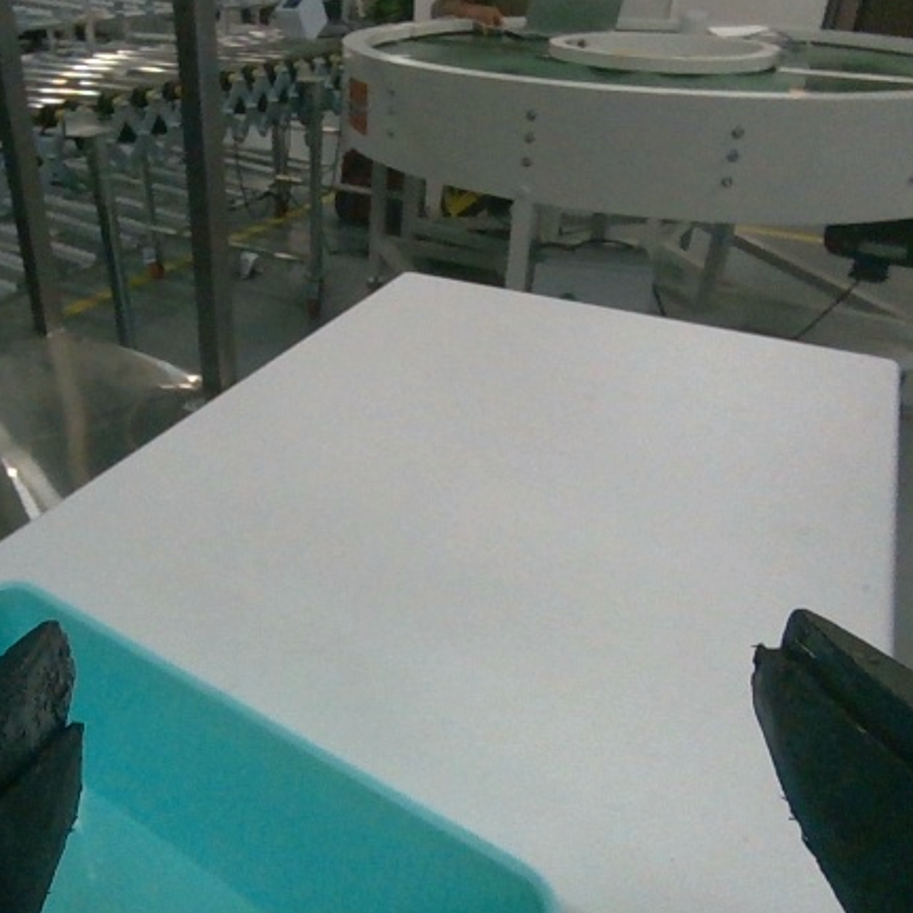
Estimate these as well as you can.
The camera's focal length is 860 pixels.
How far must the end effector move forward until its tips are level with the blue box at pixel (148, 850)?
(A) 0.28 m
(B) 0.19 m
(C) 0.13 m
(C) 0.13 m
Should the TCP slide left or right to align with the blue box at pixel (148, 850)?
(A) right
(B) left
(B) left
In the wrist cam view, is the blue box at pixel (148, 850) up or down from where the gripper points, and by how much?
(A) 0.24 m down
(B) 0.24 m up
(A) 0.24 m down
